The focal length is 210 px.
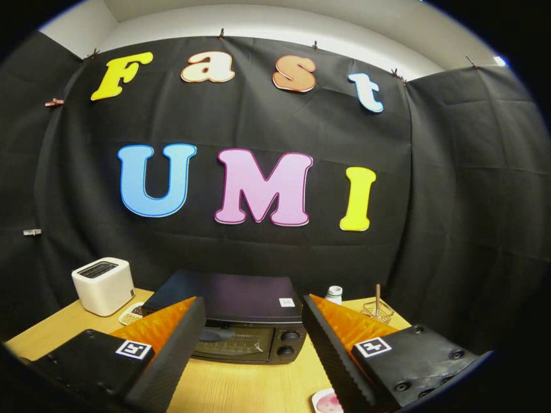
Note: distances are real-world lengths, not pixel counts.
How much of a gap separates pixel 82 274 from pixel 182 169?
0.559 m

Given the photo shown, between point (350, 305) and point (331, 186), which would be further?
point (331, 186)

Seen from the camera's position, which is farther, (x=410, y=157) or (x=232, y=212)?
(x=410, y=157)

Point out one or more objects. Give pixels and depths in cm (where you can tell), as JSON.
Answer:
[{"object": "small patterned dish", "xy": [131, 314], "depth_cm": 43.5}, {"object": "small white bottle", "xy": [334, 294], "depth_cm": 48.2}, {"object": "white boxy appliance", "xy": [103, 285], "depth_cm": 40.6}, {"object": "stick", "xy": [377, 307], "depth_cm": 54.2}, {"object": "toaster oven", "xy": [241, 323], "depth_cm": 31.5}, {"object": "small plate", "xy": [327, 406]}]

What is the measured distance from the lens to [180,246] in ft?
2.413

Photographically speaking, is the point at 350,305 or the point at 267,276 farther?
the point at 267,276

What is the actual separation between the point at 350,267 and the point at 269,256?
39.3 centimetres

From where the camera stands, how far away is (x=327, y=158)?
86.6 centimetres

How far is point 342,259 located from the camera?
88.6cm

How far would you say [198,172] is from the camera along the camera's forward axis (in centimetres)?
74.8

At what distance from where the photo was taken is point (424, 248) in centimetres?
84.9

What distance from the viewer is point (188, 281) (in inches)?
17.96

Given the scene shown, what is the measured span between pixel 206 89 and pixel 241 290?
34.48 inches

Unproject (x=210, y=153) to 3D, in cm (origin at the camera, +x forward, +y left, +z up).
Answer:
(75.9, 24.3, 23.2)

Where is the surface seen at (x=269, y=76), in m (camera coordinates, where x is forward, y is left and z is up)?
(0.810, 0.014, 0.695)

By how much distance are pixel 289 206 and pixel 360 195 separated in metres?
0.341

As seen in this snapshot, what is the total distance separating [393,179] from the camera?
95.1 cm

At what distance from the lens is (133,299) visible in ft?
1.771
